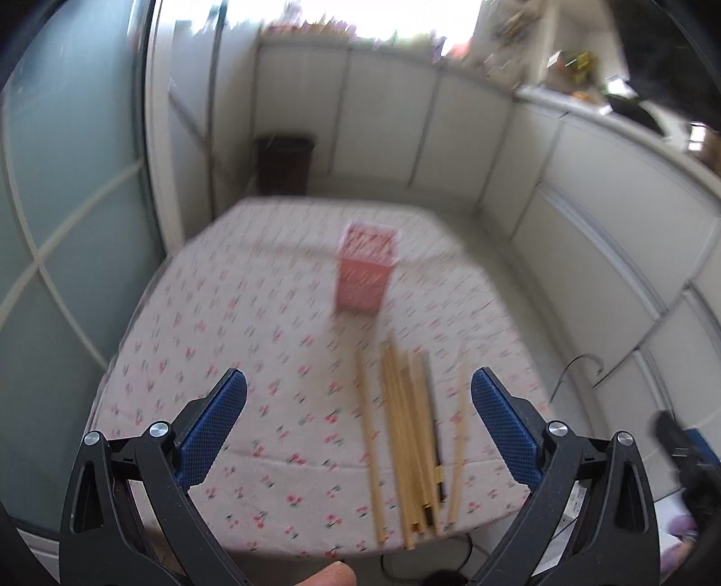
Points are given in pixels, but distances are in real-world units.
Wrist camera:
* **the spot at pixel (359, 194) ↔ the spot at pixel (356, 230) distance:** 102.0cm
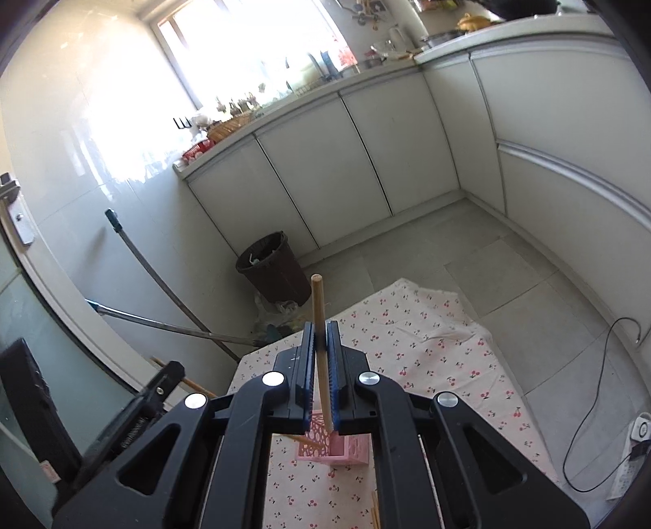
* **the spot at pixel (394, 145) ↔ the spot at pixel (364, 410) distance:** 114.8cm
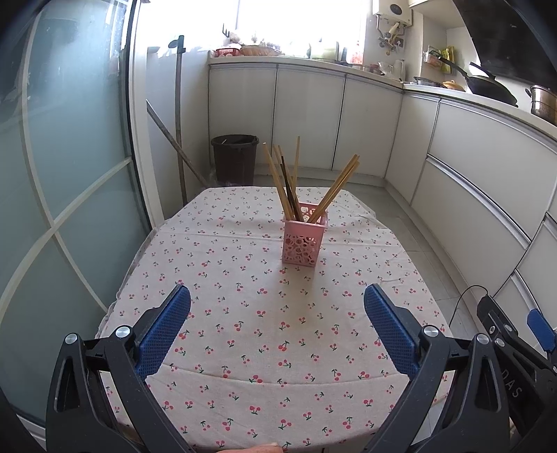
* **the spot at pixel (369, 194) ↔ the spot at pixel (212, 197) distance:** 107.7cm
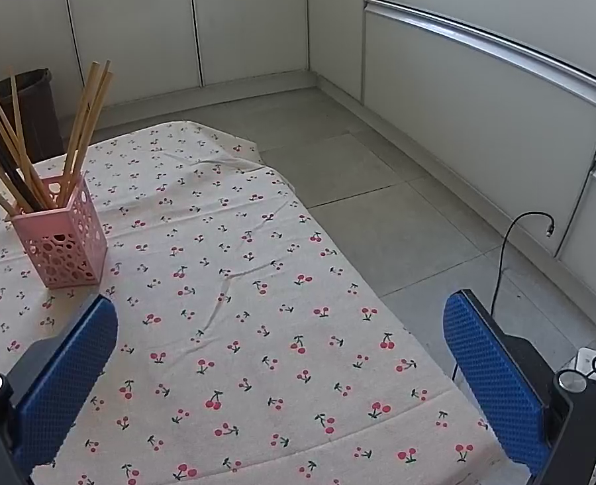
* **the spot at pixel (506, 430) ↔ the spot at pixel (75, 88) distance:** 142.0cm
